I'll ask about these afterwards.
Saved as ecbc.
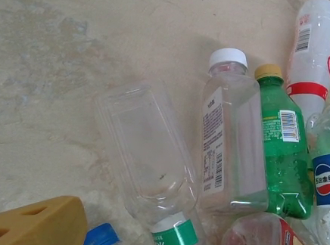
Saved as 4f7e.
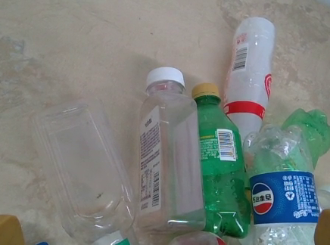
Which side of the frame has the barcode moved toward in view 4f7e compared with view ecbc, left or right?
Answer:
left
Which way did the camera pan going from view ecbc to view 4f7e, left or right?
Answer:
right
